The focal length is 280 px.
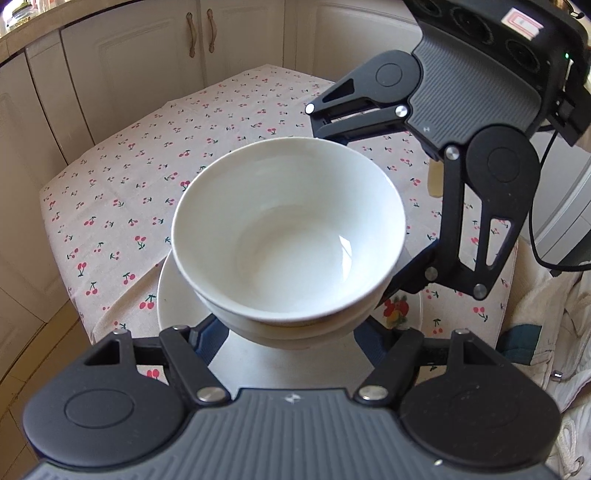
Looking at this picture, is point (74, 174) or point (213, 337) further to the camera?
point (74, 174)

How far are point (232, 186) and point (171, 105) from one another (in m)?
0.39

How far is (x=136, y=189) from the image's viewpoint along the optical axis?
0.944 feet

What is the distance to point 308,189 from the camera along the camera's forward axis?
0.16 metres

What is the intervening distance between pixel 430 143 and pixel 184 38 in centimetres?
74.9

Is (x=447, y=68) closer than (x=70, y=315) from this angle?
Yes

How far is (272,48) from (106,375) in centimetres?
106.8

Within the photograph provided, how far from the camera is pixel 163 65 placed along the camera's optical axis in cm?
54.7

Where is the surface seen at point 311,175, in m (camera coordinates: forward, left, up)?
(0.154, -0.011, 0.041)

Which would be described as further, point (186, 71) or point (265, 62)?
point (265, 62)

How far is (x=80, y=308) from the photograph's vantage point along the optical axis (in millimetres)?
200

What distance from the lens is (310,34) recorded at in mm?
750

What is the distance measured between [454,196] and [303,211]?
86 millimetres

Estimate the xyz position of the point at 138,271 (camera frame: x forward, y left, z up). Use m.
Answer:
(0.226, 0.142, -0.022)

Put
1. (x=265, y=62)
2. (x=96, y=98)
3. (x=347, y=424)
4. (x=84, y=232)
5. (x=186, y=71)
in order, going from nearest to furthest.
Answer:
(x=347, y=424) → (x=84, y=232) → (x=96, y=98) → (x=186, y=71) → (x=265, y=62)

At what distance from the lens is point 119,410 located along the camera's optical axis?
0.05 metres

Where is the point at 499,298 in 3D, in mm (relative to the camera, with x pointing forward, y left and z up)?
(216, -209, -50)

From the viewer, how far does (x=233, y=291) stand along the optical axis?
0.430 feet

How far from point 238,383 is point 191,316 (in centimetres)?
5.5

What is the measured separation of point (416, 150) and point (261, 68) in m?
0.40

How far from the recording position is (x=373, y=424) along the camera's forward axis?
0.156 feet

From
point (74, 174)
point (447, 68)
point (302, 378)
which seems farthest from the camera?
point (74, 174)

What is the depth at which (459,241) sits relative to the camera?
0.385 feet
